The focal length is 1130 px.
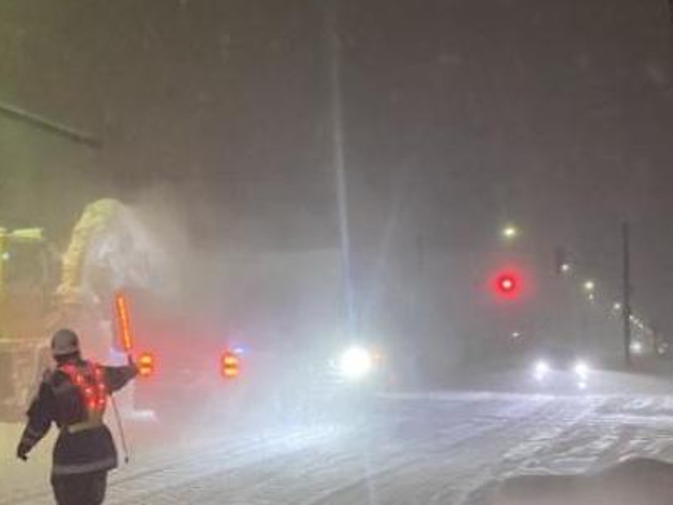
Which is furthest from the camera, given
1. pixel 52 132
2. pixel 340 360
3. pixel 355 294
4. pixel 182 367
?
pixel 52 132

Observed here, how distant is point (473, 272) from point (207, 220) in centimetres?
1377

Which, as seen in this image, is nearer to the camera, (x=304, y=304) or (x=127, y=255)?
(x=127, y=255)

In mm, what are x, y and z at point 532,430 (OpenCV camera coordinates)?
(3330, 3068, 19865)

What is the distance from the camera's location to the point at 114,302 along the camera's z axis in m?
20.6

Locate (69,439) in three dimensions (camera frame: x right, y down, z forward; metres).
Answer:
(-1.83, 1.28, 7.58)

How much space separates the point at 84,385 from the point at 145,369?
10.9 feet

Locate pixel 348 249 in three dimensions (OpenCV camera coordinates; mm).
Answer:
(391, -101, 38374)

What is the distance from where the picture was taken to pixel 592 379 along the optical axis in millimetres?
43399

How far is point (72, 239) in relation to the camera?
2173 centimetres

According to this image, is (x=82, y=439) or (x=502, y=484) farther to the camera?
(x=502, y=484)

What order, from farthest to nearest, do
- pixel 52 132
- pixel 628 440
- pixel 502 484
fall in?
1. pixel 52 132
2. pixel 628 440
3. pixel 502 484

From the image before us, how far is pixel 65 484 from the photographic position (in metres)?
7.55

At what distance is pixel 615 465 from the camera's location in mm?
10565

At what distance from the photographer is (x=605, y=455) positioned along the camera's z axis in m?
15.7

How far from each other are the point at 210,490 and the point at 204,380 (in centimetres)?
1016

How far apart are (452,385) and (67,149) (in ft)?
59.4

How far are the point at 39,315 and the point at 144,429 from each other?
110 inches

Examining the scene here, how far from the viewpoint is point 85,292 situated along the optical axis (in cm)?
2061

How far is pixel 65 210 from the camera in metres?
44.1

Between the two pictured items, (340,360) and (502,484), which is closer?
(502,484)

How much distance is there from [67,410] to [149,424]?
478 inches

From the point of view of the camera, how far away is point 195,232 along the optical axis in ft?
118
